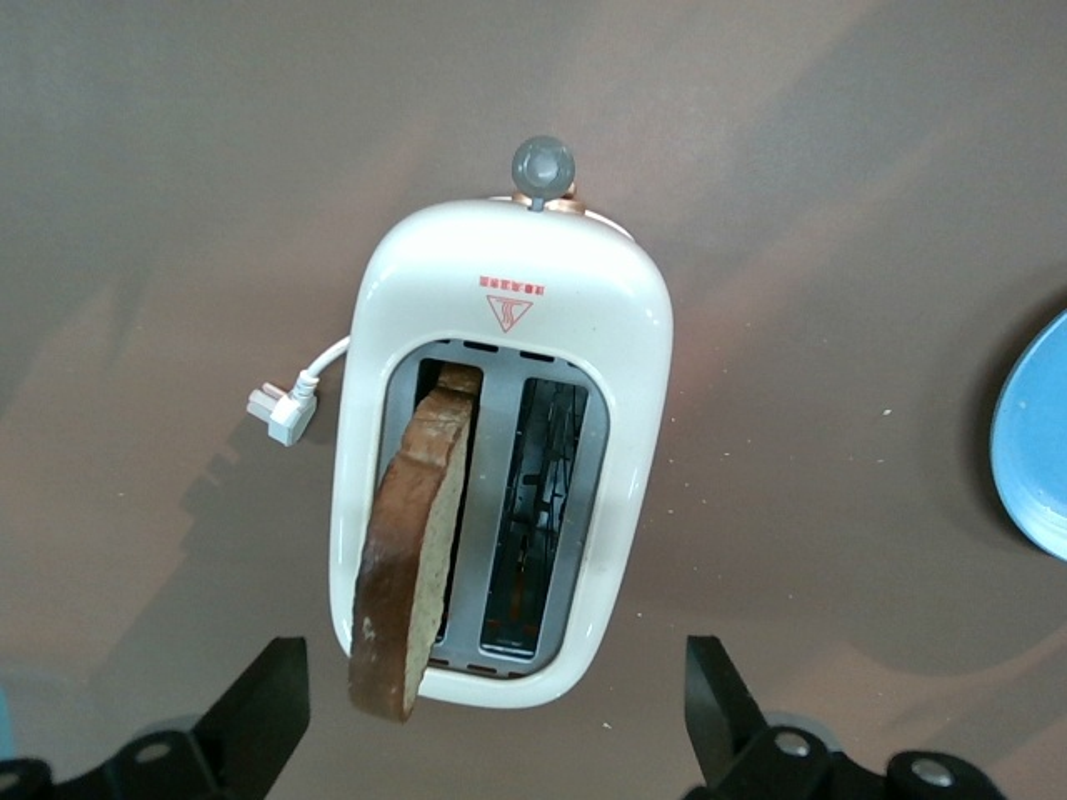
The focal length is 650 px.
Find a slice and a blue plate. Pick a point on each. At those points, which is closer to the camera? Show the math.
Slice: pixel (402, 582), depth ~ 19.7 cm
Blue plate: pixel (1031, 409), depth ~ 40.0 cm
Comparison: 19.7 < 40.0
Closer to the camera: slice
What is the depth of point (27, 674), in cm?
50.9
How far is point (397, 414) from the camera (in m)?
0.26
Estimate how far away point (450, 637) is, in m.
0.29
